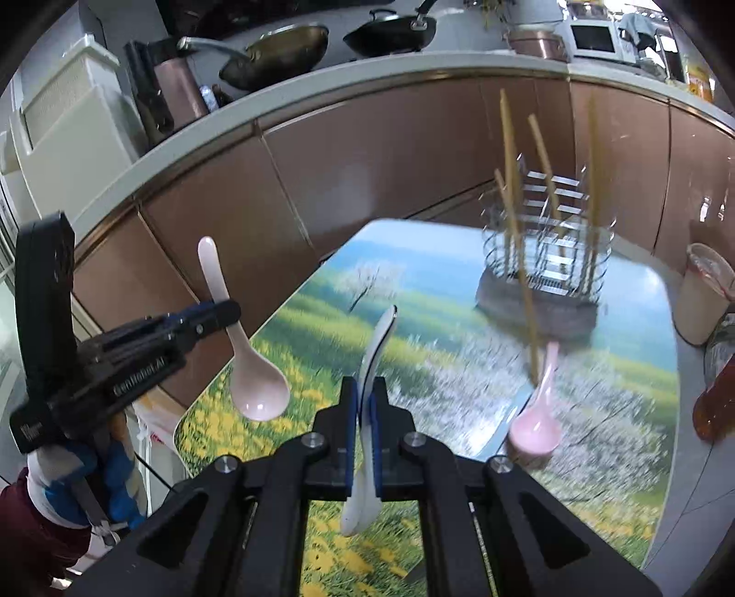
From the spot at column 351, row 211, how far is the spot at column 178, row 396? [centimetres] Round it. Leave out the unit.
63
Compare the depth of the spot at column 538, row 497 and the spot at column 376, row 283; which is closer to the camera?
spot at column 538, row 497
Range to the spot at column 351, row 211? [centimetres] Round it. Leave out the unit.
57
Given the spot at column 283, row 388 and the spot at column 178, row 396, return the one farther from the camera.
spot at column 178, row 396
Out of the spot at column 333, row 250 and the spot at column 565, row 400, which is closer in?
spot at column 565, row 400
How far is the spot at column 283, row 388 located from the spot at column 538, row 497? [centimetres] Round it. Leave out the unit.
20
